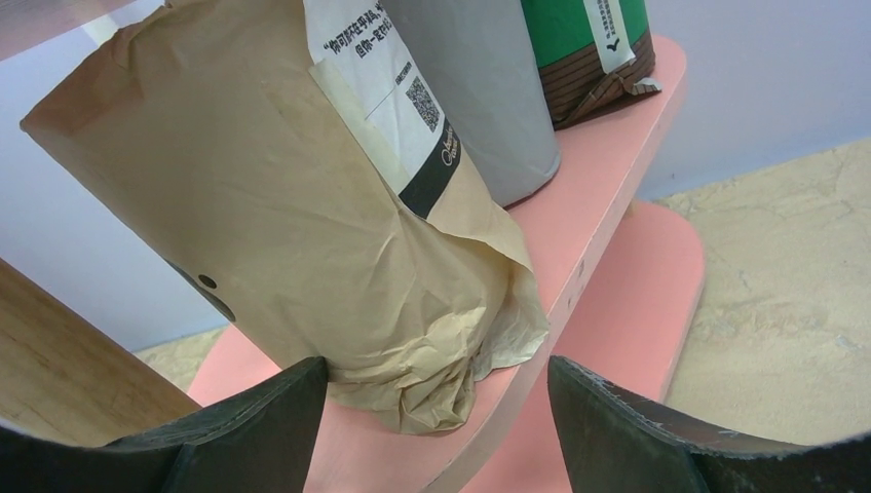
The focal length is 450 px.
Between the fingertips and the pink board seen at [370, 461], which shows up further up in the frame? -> the fingertips
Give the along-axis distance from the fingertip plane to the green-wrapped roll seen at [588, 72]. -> 6.4 in
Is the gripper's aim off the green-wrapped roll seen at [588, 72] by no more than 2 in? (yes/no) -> no
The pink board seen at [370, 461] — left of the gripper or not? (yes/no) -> yes
